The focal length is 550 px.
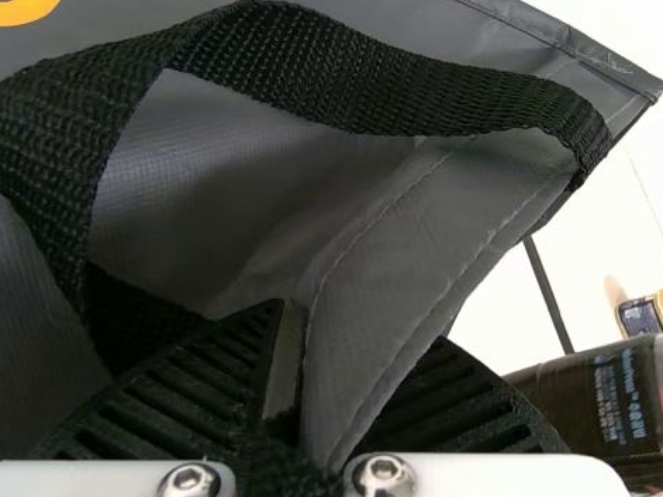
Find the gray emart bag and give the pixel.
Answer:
[397,262]

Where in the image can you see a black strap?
(314,72)

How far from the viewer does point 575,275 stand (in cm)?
55.2

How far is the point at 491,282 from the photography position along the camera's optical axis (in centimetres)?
47.0

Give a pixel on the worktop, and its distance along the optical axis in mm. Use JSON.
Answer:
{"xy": [582, 268], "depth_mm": 563}

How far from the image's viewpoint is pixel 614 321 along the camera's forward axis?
1.843ft

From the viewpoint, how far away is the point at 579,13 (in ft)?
1.918

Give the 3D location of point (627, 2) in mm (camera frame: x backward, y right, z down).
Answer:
(-592, 324, -270)

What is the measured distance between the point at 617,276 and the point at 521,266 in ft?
0.567

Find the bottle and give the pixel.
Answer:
[624, 416]

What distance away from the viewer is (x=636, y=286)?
616mm

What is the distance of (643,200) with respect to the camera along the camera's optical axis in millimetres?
709

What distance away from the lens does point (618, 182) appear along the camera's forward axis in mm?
684

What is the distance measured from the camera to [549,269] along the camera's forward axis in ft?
1.737

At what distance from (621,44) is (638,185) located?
18.2 cm

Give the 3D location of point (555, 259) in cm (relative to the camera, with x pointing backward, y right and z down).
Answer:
(-54.0, 22.5, 1.1)

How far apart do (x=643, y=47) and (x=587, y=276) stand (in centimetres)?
35.7
